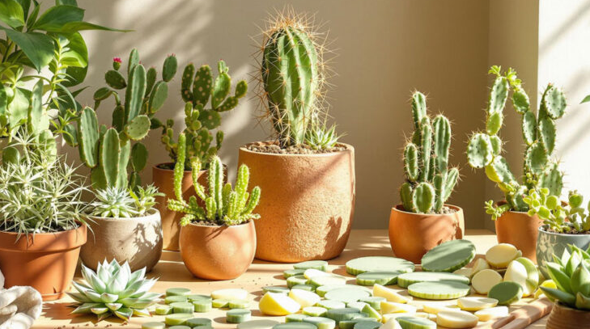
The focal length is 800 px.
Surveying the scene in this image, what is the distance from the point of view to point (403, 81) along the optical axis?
8.11 ft

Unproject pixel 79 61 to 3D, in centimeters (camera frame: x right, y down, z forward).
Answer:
(-57, -27, 209)

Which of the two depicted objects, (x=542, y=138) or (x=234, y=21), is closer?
(x=542, y=138)

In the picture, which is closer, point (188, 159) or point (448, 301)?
point (448, 301)

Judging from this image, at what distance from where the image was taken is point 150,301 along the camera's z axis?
1614 mm

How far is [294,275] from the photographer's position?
6.20ft

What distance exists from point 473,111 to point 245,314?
3.95 ft

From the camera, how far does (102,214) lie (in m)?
1.88

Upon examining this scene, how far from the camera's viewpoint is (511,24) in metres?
2.30

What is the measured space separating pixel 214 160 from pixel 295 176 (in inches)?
9.8

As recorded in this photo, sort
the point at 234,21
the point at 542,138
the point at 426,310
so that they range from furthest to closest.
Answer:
1. the point at 234,21
2. the point at 542,138
3. the point at 426,310

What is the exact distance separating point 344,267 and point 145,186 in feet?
2.35

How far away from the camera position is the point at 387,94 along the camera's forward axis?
2473 millimetres

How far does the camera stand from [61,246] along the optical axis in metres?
1.70

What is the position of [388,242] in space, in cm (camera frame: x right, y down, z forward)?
(27, 22, 231)

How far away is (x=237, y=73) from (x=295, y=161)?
524mm

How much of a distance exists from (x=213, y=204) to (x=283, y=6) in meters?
0.82

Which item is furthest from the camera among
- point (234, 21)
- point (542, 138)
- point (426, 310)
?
point (234, 21)

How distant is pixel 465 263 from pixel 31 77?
1.25 metres

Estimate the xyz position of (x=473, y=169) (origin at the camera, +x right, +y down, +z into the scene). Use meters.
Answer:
(0.55, 0.02, 2.51)

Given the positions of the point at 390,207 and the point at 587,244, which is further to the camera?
the point at 390,207

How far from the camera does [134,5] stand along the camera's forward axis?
7.79ft

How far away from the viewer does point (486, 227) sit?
8.25 ft
